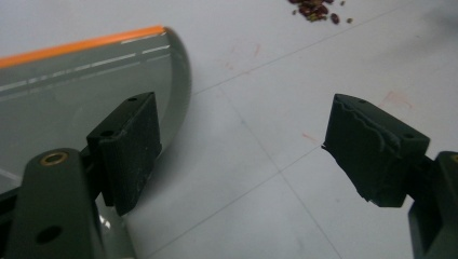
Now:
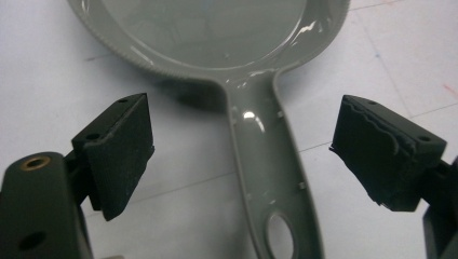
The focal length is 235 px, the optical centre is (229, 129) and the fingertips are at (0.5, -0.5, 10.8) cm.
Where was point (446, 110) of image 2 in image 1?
[308, 157]
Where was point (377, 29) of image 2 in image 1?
[239, 98]
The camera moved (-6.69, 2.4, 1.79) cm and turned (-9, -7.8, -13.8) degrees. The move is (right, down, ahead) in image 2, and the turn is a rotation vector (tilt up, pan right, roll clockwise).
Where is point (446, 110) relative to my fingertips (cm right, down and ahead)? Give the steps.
Match in image 1: (308, 157)
Lens distortion: small
Corrected for the turn = (308, 157) rotated by (9, 7.8, 13.8) degrees = (339, 144)
Disparity in x = 339 − 446 = -107 px
Pixels from centre = 339 − 229 = 110 px
Depth = (focal length × move right − pixels from centre × move ahead) ÷ disparity = (235 × (-6.69) − 110 × 1.79) ÷ (-107) = (-1572.15 − 196.9) ÷ (-107) = -1769.05 ÷ (-107) = 16.5 cm
Right of the camera ≈ 15.4 cm
Down from the camera ≈ -1.4 cm
From the fingertips = (right, down, depth) − fingertips = (15.4, -1.4, 16.5) − (0.5, -0.5, 10.8) = (14.9, -0.9, 5.7) cm
Between the fingers? no
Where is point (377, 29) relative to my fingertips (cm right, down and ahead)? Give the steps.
Match in image 1: (239, 98)
Lens distortion: small
Corrected for the turn = (239, 98) rotated by (9, 7.8, 13.8) degrees = (284, 66)
Disparity in x = 284 − 377 = -93 px
Pixels from centre = 284 − 229 = 55 px
Depth = (focal length × move right − pixels from centre × move ahead) ÷ disparity = (235 × (-6.69) − 55 × 1.79) ÷ (-93) = (-1572.15 − 98.45) ÷ (-93) = -1670.6 ÷ (-93) = 18.0 cm
Right of the camera ≈ 11.5 cm
Down from the camera ≈ -7.8 cm
From the fingertips = (right, down, depth) − fingertips = (11.5, -7.8, 18.0) − (0.5, -0.5, 10.8) = (11.0, -7.3, 7.2) cm
Between the fingers? no
